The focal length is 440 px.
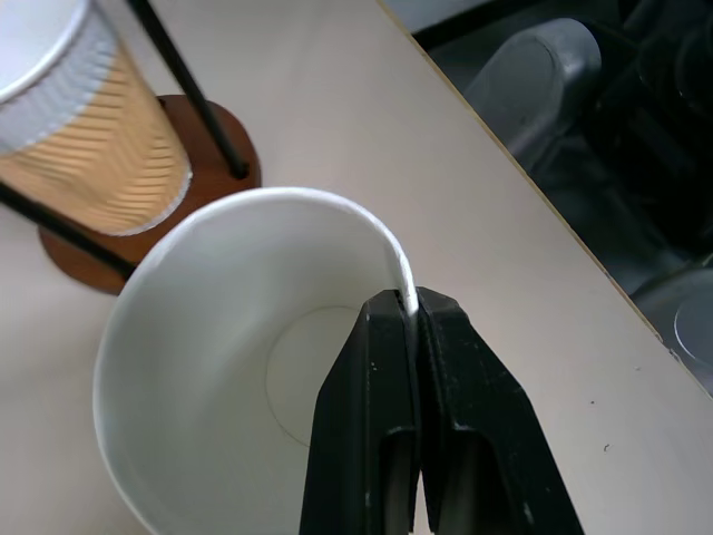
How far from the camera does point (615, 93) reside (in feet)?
1.032

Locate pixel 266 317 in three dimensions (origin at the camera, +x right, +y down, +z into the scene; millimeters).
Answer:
(-30, 16, 148)

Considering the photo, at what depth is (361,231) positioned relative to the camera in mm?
100

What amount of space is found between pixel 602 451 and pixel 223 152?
188 mm

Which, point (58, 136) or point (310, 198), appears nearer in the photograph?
point (310, 198)

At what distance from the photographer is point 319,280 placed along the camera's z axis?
13.9cm

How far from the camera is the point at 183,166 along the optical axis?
19.2 cm

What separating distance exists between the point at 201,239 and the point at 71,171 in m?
0.073

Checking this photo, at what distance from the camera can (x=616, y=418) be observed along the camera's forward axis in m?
0.168

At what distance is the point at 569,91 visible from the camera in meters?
0.338

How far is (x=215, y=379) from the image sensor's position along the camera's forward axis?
0.134 m

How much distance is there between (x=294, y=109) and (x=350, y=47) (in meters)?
0.049

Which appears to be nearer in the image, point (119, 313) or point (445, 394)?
point (445, 394)

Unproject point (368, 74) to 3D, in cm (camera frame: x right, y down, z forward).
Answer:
(0.6, -10.4, 23.1)

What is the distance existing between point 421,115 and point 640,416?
0.538 ft

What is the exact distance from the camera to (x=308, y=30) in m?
0.243

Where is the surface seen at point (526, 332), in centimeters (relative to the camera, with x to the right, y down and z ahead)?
(7.1, 2.6, 18.2)

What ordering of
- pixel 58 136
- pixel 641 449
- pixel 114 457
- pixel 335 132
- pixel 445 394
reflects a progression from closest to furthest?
1. pixel 445 394
2. pixel 114 457
3. pixel 58 136
4. pixel 641 449
5. pixel 335 132

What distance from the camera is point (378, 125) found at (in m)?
0.221

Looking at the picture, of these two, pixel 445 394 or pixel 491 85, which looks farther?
pixel 491 85

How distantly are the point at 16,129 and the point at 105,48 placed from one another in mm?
34

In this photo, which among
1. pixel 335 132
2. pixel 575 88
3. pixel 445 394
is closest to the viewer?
pixel 445 394

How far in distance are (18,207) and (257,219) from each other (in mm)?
93
